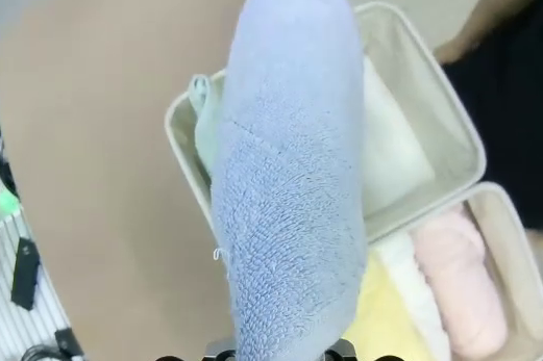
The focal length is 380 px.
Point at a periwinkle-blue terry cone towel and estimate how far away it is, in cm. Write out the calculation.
Position in the image: (287, 176)
Endpoints: (213, 205), (361, 203)
Span in the image = sqrt((361 - 213)^2 + (205 - 203)^2) = 148 px
Physical span: about 4.8 cm
Depth = focal length * physical span / span in the image = 380 * 4.8 / 148 = 12.3 cm
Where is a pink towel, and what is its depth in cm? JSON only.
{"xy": [449, 243], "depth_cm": 40.5}
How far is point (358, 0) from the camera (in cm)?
134.1
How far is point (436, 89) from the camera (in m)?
0.368
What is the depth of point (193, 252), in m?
0.506
